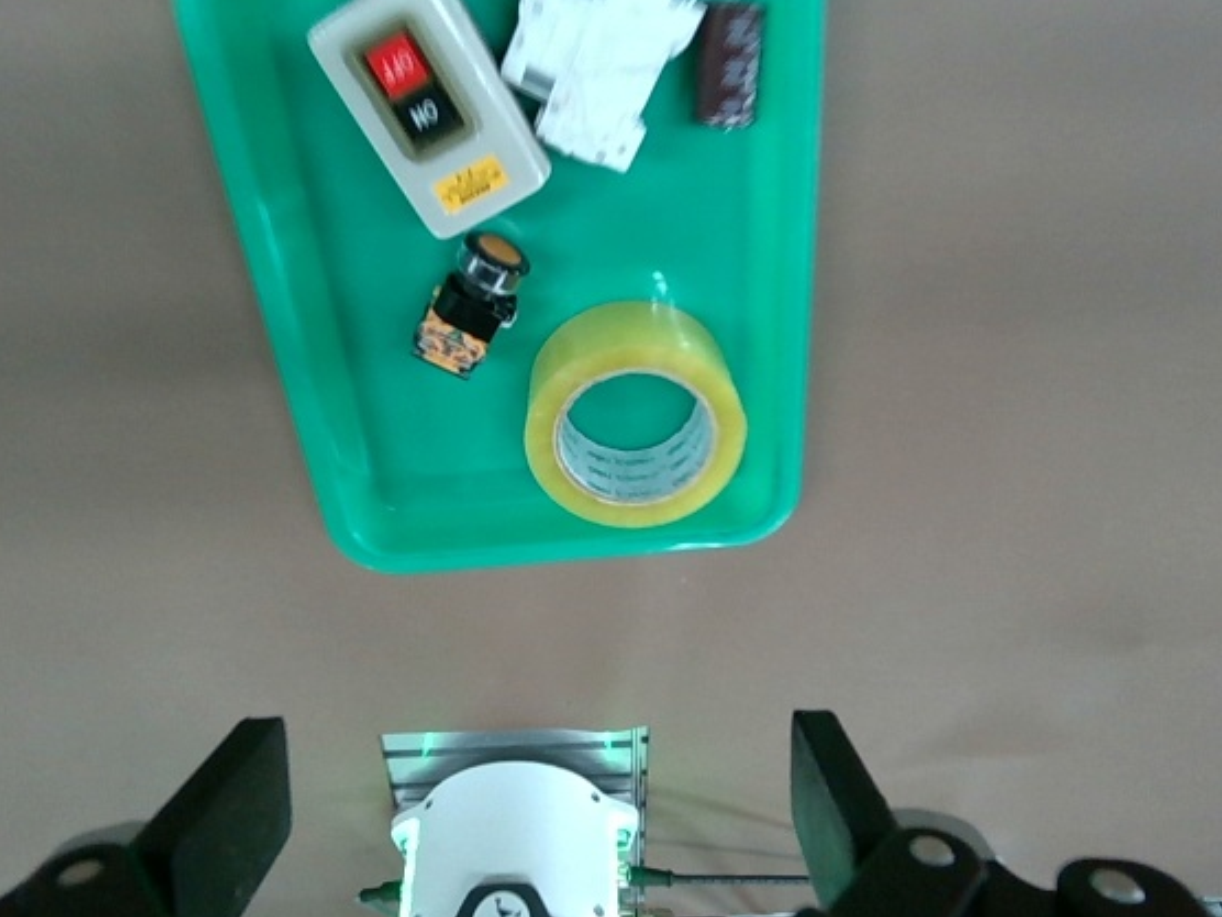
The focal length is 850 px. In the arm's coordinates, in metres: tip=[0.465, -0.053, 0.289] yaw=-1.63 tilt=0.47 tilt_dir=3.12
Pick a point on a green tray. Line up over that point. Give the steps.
Green tray: pixel (328, 379)
Going straight down, the gripper lands at: (558, 216)
Error right in the image: about -0.123 m
Error up in the image: about -0.077 m
Image right, in the arm's axes = (cos(yaw), sin(yaw)) = (cos(-1.63), sin(-1.63)) = (-0.059, -0.998)
Image up, in the arm's axes = (-sin(yaw), cos(yaw)) = (0.998, -0.059)
Move = error right * image right + error up * image up = -0.123 * (-0.059, -0.998) + (-0.077) * (0.998, -0.059) = (-0.070, 0.127) m
New position = tip + move = (0.465, -0.053) + (-0.070, 0.127) = (0.395, 0.074) m
Length of the move = sqrt((-0.070)^2 + 0.127^2) = 0.145 m
Already lined up (within 0.02 m)? 0.145 >= 0.02, so no
